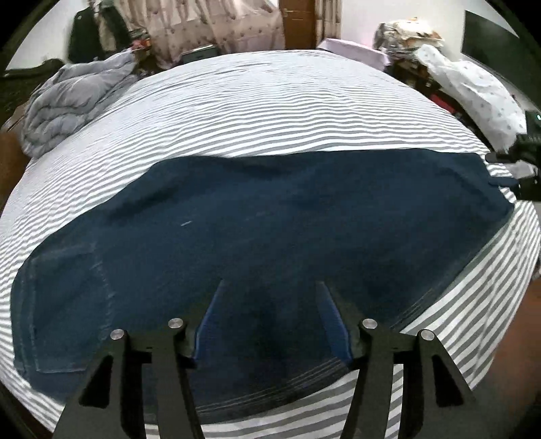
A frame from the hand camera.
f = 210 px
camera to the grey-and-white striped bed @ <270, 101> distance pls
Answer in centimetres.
About 38.7cm.
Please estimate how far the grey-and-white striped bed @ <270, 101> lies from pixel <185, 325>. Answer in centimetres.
About 44.3cm.
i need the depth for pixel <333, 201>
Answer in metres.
About 0.215m.
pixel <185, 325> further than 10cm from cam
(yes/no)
No.
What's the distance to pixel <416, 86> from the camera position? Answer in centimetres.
About 118.6cm.
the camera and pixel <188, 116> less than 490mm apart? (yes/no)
Yes.
